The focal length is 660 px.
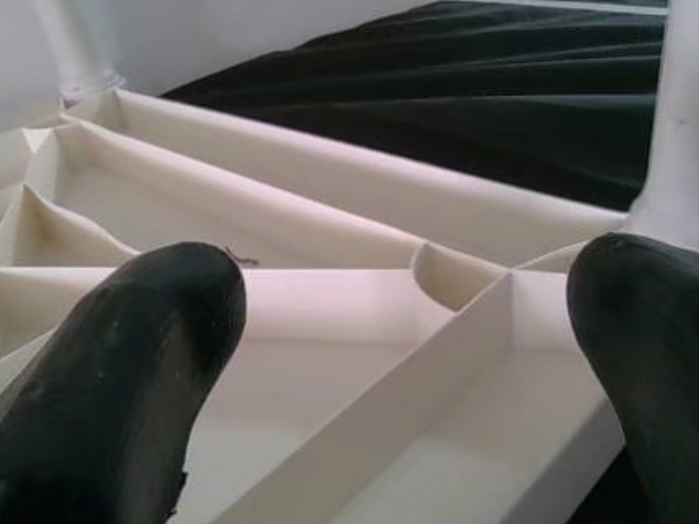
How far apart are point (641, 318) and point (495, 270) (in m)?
0.110

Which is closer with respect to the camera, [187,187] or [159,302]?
[159,302]

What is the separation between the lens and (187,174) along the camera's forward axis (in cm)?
31.7

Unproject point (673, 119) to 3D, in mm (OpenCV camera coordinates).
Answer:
(97, -43, 195)

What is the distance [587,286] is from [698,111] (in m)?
0.123

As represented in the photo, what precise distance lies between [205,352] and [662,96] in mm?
170

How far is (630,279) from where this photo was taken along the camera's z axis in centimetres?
8.4

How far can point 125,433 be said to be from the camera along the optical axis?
0.070 m

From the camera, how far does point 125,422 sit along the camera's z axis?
0.069 m

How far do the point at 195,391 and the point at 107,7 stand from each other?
0.521 meters

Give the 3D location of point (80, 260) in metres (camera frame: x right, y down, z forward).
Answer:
(-0.118, -0.001, 0.290)

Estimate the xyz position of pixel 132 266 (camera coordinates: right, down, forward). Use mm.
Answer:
(-29, 1, 87)

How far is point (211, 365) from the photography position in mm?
93

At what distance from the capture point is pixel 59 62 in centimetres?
50.3

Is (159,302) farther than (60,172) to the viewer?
No

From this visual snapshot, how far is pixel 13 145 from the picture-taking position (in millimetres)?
379

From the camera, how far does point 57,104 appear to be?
0.439 meters

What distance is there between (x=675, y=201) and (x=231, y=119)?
23.1 cm

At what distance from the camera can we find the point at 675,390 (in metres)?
0.074

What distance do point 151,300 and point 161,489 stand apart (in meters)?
0.023
